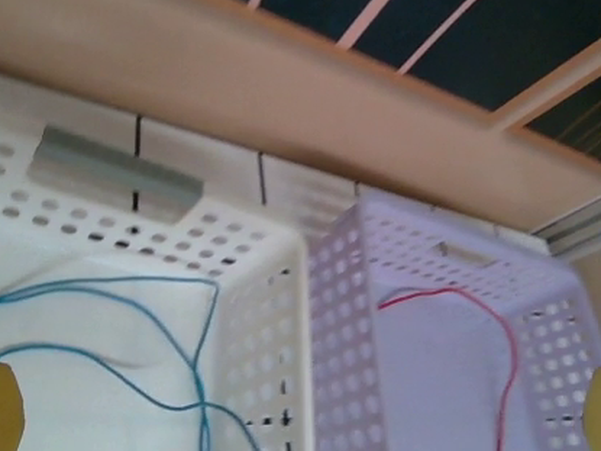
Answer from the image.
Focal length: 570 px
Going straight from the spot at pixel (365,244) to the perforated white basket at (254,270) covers 70 millimeters.
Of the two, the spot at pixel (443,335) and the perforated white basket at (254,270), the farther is the spot at pixel (443,335).
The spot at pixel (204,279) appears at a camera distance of 333 millimeters.
